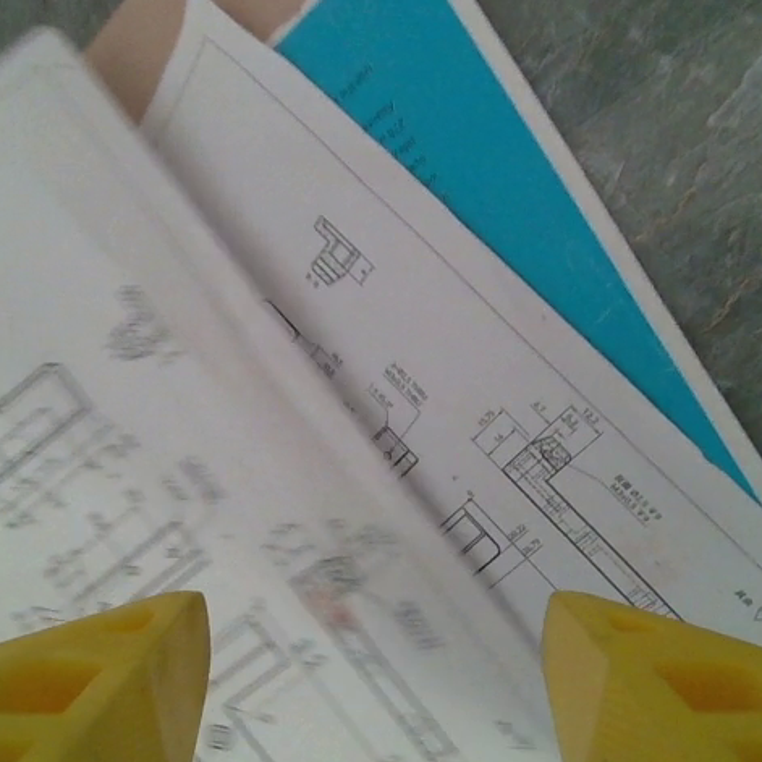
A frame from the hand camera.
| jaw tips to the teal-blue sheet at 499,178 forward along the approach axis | 11.3 centimeters |
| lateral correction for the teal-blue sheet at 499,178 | right |
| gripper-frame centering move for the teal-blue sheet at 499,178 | right by 3.4 centimeters, then up by 4.7 centimeters |
